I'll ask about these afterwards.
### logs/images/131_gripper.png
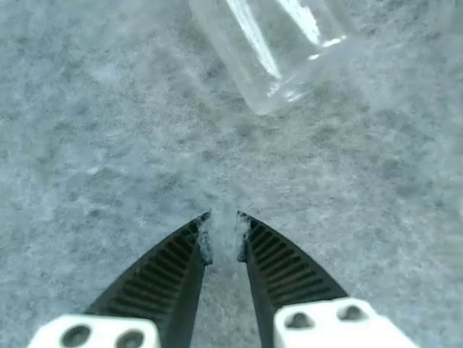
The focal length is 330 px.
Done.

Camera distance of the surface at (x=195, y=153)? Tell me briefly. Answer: Somewhere near 14.1cm.
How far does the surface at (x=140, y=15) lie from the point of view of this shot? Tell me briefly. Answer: Around 14.7cm.
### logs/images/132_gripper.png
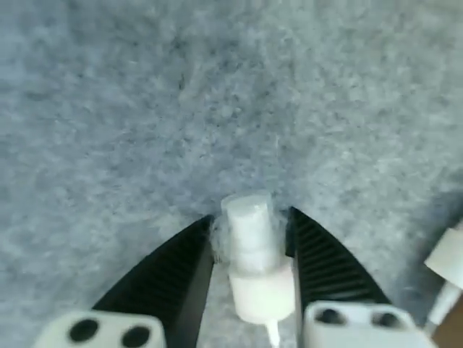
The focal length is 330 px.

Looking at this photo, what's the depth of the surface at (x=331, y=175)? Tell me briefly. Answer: 10.9cm or so.
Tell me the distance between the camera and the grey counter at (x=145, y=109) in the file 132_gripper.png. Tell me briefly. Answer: Looks like 9.8cm.
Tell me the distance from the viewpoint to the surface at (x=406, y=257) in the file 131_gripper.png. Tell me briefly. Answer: Roughly 13.1cm.
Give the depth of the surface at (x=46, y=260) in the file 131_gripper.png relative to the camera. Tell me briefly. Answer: About 14.5cm from the camera.
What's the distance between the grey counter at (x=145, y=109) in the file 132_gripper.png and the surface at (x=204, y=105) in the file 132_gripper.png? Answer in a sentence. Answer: My estimate is 1.8cm.
